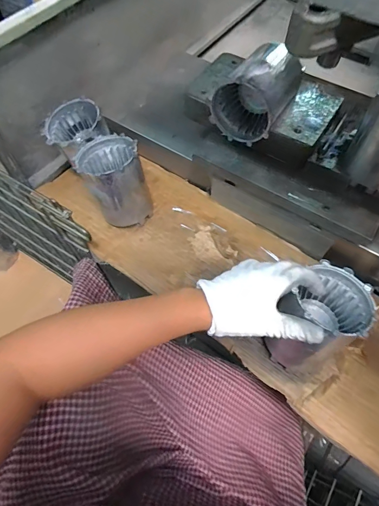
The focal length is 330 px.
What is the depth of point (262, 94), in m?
0.431
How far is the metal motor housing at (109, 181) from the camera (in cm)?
53.5
